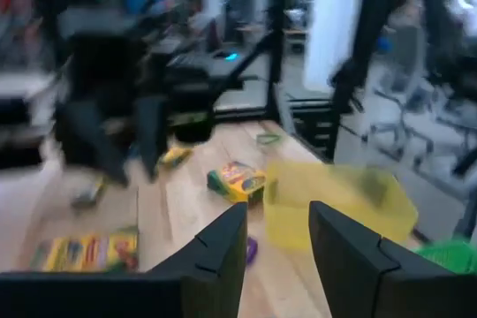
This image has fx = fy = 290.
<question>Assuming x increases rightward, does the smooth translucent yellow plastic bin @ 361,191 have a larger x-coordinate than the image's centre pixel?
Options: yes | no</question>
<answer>yes</answer>
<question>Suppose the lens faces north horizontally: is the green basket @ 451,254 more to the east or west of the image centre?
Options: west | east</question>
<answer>east</answer>
